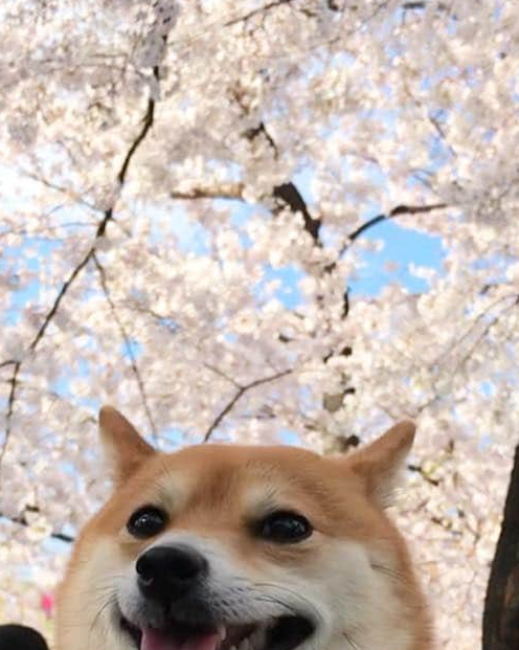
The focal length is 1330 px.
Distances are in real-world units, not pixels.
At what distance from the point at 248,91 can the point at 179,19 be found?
9.19ft

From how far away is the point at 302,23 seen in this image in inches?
420

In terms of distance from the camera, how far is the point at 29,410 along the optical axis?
12.5 metres

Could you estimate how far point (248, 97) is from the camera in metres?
12.9

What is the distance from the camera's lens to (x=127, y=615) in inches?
73.4

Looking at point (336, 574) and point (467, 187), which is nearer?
point (336, 574)

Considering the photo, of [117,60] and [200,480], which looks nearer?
[200,480]

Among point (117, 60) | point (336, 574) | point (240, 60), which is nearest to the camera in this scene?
point (336, 574)

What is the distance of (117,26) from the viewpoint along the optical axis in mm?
9459

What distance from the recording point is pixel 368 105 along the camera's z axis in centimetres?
1404

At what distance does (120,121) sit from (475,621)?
591 cm

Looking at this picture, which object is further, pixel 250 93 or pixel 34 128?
pixel 250 93

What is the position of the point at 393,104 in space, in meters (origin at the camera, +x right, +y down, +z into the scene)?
(1.40, -2.29, 13.96)

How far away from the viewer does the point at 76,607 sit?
2017mm

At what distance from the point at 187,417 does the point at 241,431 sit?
57cm

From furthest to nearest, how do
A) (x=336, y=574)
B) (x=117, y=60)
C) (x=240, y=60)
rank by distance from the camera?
(x=240, y=60) → (x=117, y=60) → (x=336, y=574)

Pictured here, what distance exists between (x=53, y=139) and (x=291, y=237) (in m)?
2.64

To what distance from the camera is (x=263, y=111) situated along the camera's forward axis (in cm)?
1225

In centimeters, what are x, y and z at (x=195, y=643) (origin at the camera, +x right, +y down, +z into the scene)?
(-9, 44, 182)

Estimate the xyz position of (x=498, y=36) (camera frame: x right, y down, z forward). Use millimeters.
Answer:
(1857, -2237, 10423)

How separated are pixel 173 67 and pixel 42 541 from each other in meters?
5.54

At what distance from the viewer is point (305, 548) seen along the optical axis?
1934 millimetres

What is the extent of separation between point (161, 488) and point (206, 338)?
10772 mm
